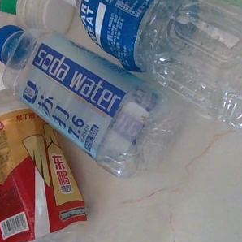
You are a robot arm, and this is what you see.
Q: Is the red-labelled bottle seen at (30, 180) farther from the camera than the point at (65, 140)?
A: No
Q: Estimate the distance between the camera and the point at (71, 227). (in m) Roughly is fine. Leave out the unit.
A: 0.24
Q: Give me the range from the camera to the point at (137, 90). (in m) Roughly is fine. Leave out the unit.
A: 0.18
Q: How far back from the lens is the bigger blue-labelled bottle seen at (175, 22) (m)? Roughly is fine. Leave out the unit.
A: 0.16
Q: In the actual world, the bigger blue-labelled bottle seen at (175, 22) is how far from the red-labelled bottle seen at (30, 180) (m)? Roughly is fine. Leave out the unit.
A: 0.13
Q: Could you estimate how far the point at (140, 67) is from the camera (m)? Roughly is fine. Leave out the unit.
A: 0.19
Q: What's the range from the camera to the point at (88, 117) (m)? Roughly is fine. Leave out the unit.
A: 0.19
